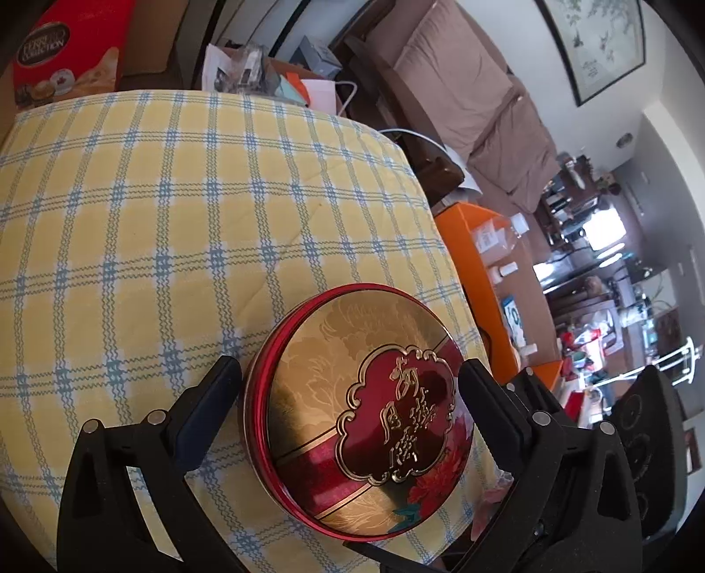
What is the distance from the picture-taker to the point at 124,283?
9.4cm

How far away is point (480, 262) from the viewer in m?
0.29

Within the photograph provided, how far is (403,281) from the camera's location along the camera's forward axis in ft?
0.66

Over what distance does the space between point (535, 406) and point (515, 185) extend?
1.65 metres

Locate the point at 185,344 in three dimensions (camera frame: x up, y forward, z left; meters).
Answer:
(-0.027, 0.104, 0.074)

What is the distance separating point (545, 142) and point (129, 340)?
1884 millimetres

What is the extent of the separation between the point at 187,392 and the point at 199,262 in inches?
2.71

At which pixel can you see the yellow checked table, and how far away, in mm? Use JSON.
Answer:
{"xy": [176, 221], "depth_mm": 119}

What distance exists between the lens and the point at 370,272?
0.607 feet

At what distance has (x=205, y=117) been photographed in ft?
0.49

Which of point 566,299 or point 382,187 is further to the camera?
point 566,299

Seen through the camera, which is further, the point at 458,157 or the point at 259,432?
the point at 458,157

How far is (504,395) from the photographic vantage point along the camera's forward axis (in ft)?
0.26

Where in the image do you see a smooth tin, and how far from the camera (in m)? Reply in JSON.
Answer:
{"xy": [366, 410], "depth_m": 0.091}

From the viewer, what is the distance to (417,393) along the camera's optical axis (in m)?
0.10

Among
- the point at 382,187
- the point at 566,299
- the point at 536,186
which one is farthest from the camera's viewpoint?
the point at 566,299

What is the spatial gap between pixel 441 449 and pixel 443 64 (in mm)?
903

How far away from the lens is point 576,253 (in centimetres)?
292.2

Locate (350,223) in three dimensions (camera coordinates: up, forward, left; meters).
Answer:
(0.043, 0.192, 0.000)

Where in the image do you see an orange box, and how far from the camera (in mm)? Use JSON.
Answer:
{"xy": [463, 234], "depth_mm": 303}
